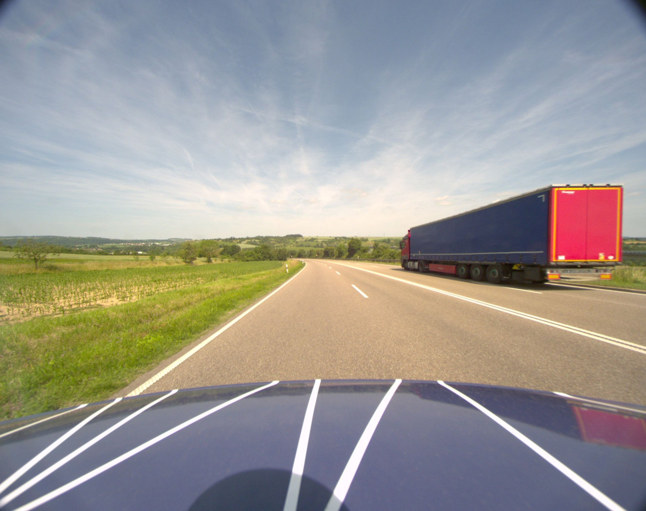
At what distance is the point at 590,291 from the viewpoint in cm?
986

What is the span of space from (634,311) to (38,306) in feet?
56.7

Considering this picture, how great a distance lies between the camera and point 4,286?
14.8 m

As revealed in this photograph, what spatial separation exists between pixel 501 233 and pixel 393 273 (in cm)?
1054

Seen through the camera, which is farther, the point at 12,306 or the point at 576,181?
the point at 12,306

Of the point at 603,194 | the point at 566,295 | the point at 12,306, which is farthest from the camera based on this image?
the point at 12,306

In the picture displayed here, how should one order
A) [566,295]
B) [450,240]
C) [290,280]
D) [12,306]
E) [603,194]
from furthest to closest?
1. [290,280]
2. [450,240]
3. [12,306]
4. [566,295]
5. [603,194]

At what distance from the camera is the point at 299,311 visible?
7415 millimetres

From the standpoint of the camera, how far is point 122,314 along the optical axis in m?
7.13

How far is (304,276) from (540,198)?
16154 millimetres

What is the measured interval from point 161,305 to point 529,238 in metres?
14.4

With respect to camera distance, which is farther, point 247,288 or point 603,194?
point 247,288

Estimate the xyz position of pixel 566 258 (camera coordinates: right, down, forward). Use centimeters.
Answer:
(839, 10, 841)

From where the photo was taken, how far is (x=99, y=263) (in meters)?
44.8

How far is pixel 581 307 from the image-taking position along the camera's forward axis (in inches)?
281

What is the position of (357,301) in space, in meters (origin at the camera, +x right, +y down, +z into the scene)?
(1.25, 1.70, 8.81)

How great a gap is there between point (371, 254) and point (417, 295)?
52.6m

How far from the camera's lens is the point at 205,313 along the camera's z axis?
275 inches

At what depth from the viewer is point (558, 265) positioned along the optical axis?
8.69m

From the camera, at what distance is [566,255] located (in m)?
8.41

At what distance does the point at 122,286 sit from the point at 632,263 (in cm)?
2388

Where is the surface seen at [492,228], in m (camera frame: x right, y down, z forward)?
(8.37, -1.31, 12.01)
